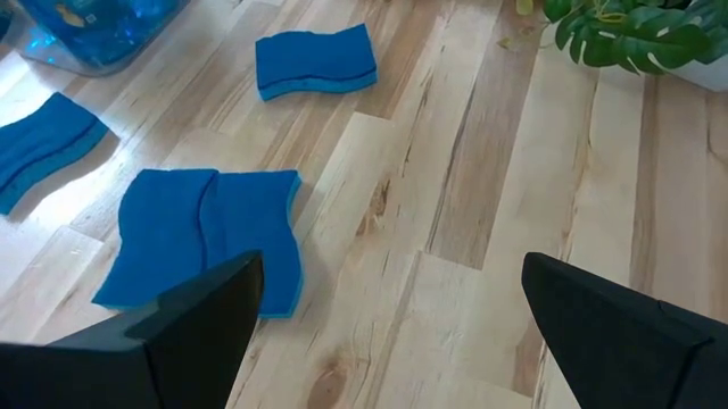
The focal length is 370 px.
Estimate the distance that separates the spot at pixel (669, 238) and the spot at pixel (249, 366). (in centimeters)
Measured point to point, the spot at pixel (669, 238) and the spot at pixel (249, 366) are 28.5cm apart.
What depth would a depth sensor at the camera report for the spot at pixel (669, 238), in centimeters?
The range from the camera to the spot at pixel (669, 238) is 24.3cm.
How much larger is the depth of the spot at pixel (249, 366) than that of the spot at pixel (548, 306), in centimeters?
Measured from the camera, the spot at pixel (249, 366) sits behind the spot at pixel (548, 306) by 13.1cm.
